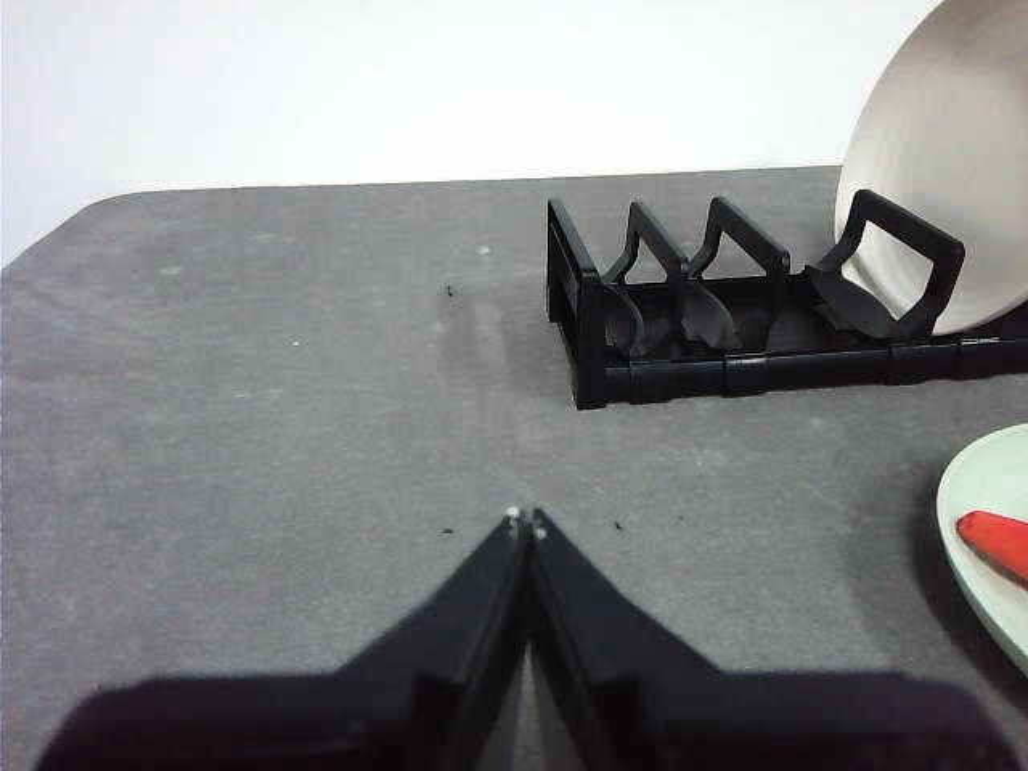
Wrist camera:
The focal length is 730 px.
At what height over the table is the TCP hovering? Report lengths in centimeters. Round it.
About 12 cm.
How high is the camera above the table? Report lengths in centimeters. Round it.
About 22 cm.
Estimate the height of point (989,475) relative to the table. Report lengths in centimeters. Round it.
About 2 cm.
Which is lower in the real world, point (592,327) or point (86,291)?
Point (86,291).
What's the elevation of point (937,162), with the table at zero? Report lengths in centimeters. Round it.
About 9 cm.
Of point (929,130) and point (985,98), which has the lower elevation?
Point (929,130).
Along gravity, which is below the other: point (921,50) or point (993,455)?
Point (993,455).
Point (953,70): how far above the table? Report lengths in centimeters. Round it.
About 14 cm.
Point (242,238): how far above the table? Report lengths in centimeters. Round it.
About 0 cm.
